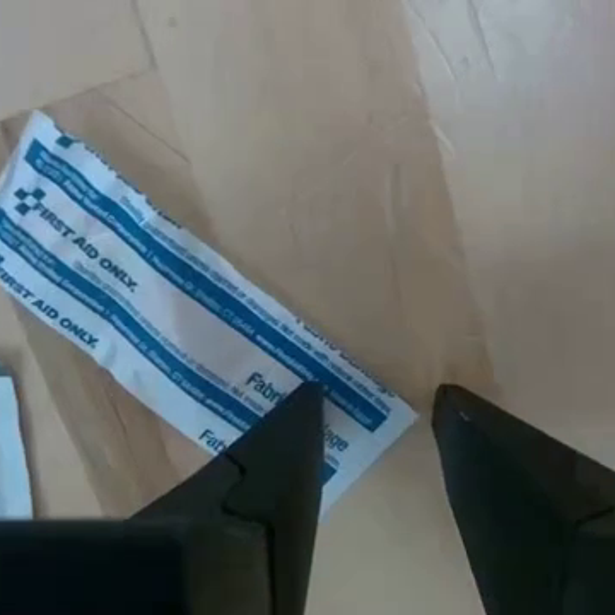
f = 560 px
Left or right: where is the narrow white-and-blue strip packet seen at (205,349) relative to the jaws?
Left
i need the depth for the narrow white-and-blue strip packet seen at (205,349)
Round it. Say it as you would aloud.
Four inches
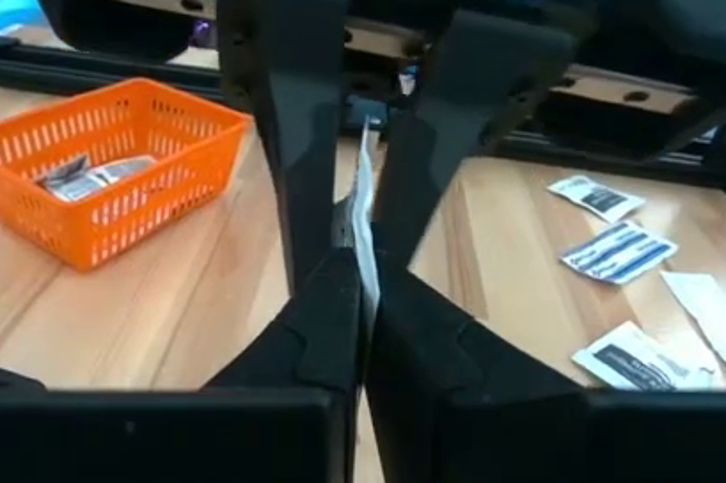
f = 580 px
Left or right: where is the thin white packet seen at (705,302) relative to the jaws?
Right
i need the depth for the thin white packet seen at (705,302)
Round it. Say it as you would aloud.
Fourteen inches
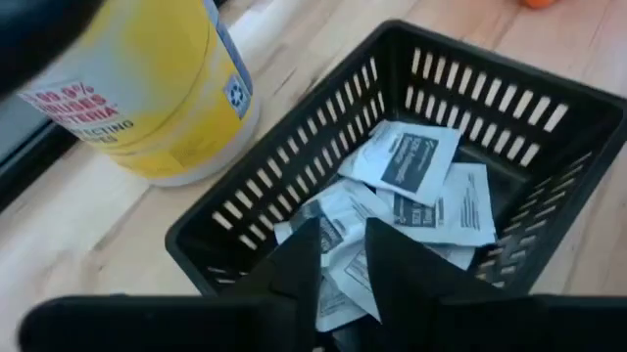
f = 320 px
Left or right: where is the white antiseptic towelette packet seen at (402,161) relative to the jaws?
Right
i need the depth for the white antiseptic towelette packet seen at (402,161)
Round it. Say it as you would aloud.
Seven inches
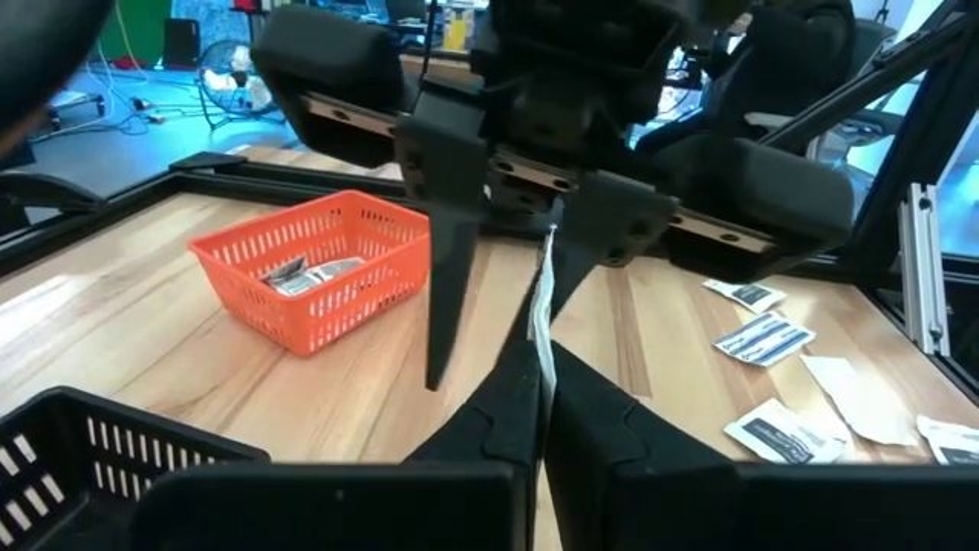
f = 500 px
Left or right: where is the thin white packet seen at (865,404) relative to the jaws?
Right
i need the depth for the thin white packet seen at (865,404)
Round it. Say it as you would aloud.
Fourteen inches
